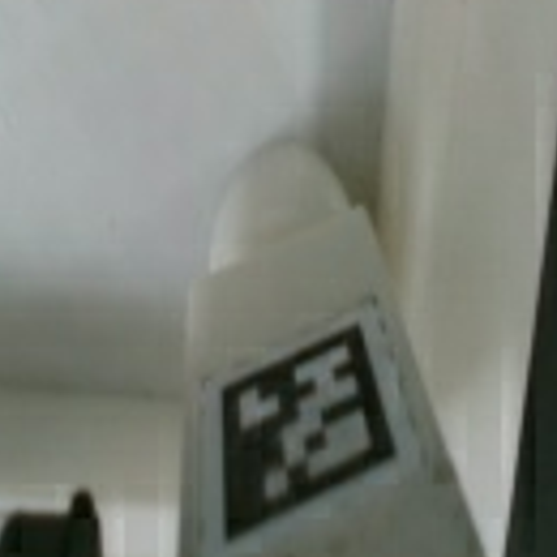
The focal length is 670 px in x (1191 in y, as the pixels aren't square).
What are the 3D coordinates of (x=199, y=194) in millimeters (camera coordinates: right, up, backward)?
(-17, 10, -145)

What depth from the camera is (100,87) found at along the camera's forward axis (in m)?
0.140

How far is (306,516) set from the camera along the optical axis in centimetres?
7.6

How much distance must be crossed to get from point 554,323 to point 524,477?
23mm

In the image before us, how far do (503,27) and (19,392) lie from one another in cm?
10.7

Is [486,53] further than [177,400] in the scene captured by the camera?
No

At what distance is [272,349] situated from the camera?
97 mm

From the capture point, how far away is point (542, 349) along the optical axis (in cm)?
15.8

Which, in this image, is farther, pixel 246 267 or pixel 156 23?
pixel 156 23

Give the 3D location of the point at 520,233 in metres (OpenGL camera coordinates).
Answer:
(0.045, 0.005, -0.122)

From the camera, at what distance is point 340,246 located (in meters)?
0.109

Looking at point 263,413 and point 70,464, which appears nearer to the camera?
point 263,413

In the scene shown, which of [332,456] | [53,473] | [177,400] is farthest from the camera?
[177,400]

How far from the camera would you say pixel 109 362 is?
0.496 feet

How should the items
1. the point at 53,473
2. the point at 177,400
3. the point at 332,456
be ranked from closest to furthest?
the point at 332,456
the point at 53,473
the point at 177,400

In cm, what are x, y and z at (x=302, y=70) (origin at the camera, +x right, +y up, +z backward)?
(0.5, 2.5, -14.1)

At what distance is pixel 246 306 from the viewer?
10.5 cm

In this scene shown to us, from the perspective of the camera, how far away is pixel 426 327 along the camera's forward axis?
125 millimetres

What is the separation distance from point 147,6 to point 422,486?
0.088m

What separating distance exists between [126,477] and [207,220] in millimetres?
34

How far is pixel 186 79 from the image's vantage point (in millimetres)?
140

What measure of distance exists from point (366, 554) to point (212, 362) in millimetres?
35
